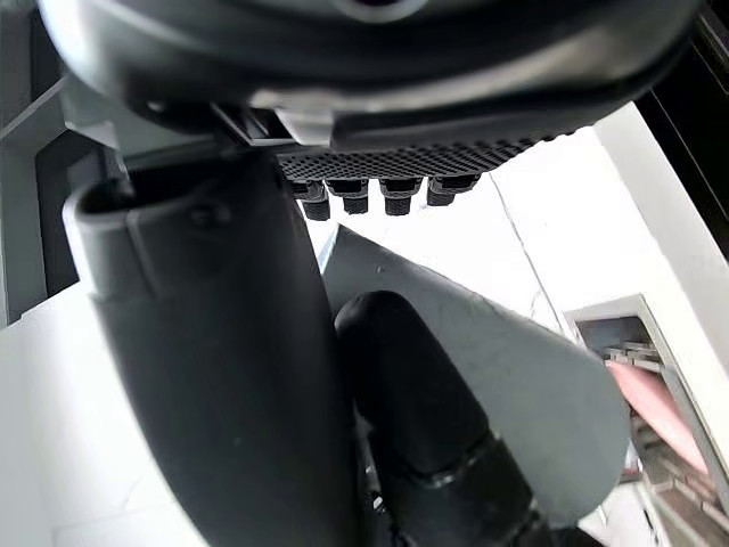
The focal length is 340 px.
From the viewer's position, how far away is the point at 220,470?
2.20 inches

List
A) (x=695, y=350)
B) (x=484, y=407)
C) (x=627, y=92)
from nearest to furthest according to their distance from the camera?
1. (x=627, y=92)
2. (x=484, y=407)
3. (x=695, y=350)

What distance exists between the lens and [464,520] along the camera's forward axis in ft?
0.198

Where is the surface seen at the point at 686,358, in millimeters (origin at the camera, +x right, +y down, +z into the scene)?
(298, 76, 325)

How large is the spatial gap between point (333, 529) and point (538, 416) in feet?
0.213

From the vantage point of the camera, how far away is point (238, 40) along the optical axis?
0.043 m

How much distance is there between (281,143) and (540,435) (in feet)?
0.333

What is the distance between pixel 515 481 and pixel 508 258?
886 millimetres

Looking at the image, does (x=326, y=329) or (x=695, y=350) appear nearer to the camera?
(x=326, y=329)

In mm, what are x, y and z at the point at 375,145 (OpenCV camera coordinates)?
(1, -23, 61)

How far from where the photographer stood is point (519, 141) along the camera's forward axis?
0.062 meters

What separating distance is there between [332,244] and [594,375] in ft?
0.289

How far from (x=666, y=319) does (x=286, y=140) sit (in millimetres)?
408

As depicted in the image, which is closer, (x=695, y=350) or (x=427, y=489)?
(x=427, y=489)

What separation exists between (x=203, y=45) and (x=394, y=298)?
0.177 ft

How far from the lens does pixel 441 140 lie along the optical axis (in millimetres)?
60

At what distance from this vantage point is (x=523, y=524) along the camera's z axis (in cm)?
6.1

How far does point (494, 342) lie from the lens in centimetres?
9.9

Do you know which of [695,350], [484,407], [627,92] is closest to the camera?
[627,92]

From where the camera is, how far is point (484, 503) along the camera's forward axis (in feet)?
0.200

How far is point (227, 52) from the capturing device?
0.044m

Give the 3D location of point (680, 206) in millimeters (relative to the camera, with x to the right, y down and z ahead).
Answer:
(272, -63, 303)
